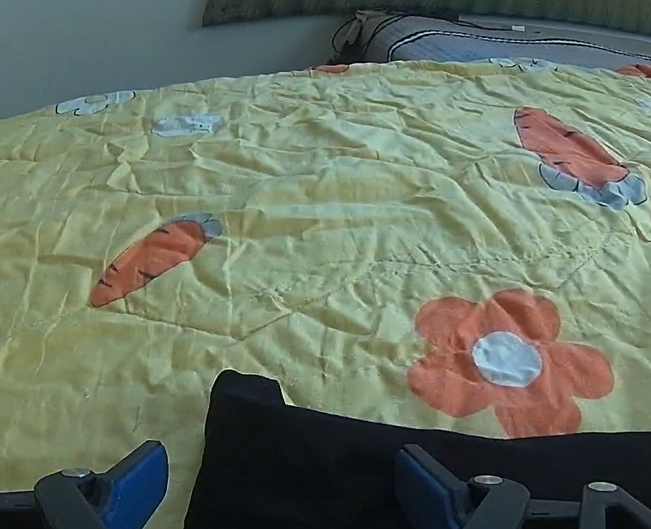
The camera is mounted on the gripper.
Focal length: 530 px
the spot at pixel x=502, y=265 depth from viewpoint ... 29 cm
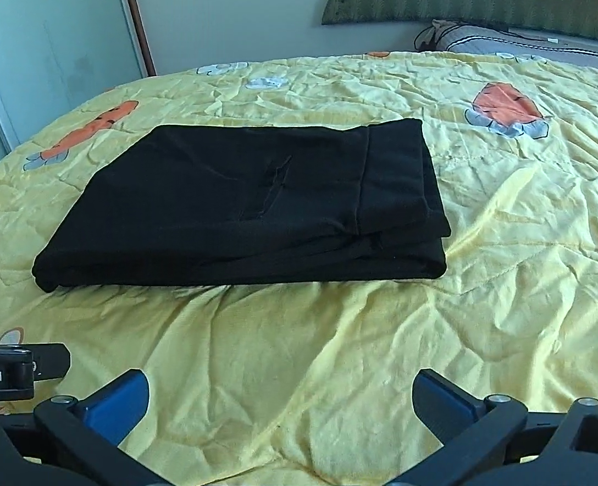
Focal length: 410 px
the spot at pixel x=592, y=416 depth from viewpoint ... 7 cm
